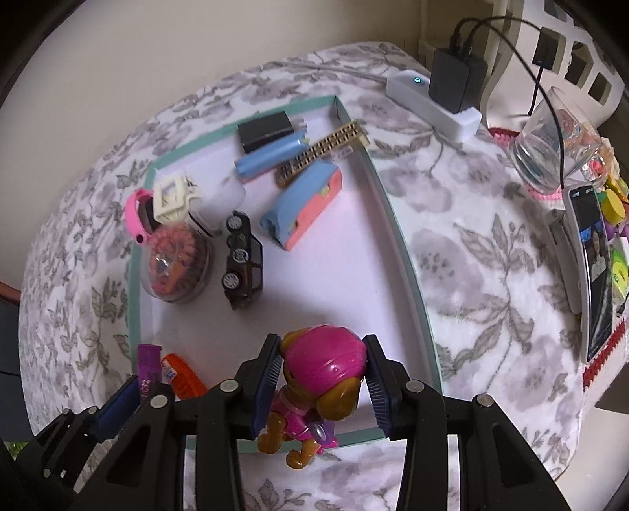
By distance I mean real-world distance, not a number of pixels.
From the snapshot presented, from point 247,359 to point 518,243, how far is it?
250mm

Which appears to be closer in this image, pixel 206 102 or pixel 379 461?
pixel 379 461

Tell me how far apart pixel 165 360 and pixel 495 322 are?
0.861 feet

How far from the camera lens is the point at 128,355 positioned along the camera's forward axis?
189 millimetres

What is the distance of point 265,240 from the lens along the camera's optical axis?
19.3 centimetres

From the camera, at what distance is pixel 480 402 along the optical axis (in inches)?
2.48

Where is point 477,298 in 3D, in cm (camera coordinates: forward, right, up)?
(15.7, 12.1, -1.6)

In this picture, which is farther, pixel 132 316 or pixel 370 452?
pixel 132 316

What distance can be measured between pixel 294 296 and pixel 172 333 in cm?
11.9

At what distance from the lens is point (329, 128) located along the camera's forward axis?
8.66 inches

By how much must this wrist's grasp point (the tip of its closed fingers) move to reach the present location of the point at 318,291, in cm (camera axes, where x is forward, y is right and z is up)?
(4.6, -0.2, 2.6)

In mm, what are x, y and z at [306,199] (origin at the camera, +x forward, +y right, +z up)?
(155, -8, 52)

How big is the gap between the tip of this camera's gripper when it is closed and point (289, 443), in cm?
8.1

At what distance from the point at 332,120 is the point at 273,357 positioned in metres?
0.24

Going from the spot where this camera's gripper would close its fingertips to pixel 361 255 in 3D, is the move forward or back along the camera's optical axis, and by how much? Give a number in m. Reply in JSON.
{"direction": "forward", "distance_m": 0.049}

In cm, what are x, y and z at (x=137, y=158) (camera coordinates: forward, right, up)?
(27.8, -30.0, 19.5)

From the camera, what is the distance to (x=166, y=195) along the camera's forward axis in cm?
19.8

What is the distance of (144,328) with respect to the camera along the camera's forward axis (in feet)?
0.59

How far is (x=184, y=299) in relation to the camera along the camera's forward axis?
0.18 metres

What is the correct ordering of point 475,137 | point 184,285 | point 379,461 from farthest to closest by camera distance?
point 475,137 > point 184,285 > point 379,461

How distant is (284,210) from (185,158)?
0.18 meters

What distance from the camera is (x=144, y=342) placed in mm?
174

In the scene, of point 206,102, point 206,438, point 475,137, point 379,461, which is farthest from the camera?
point 206,102

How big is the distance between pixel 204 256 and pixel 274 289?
0.07m

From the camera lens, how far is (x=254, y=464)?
146 millimetres

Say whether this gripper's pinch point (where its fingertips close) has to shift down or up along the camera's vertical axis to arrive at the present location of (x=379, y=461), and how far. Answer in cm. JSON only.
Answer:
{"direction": "down", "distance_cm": 9.8}

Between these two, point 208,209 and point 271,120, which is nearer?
point 208,209
